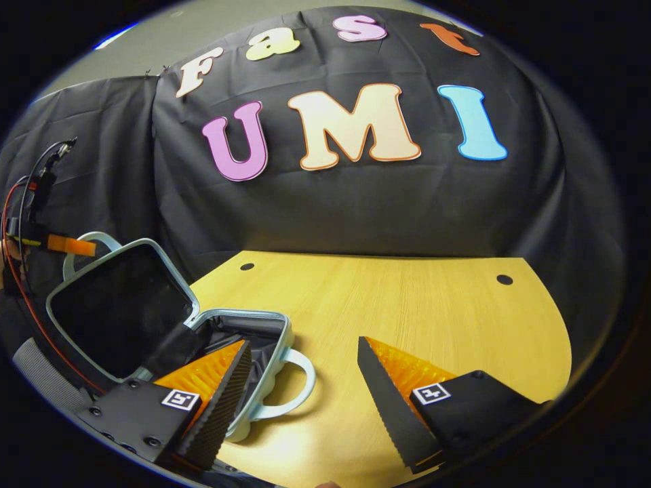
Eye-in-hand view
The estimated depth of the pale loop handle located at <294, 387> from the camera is 30 cm.
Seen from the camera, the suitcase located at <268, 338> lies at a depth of 39 cm.
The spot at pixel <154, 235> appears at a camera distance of 81 cm.
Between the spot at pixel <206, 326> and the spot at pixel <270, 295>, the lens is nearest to the spot at pixel <206, 326>.
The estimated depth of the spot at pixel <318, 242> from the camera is 78 cm.
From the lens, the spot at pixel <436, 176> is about 58 cm away.
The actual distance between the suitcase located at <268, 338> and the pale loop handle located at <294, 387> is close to 13 cm.
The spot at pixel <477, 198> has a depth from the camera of 57 cm.
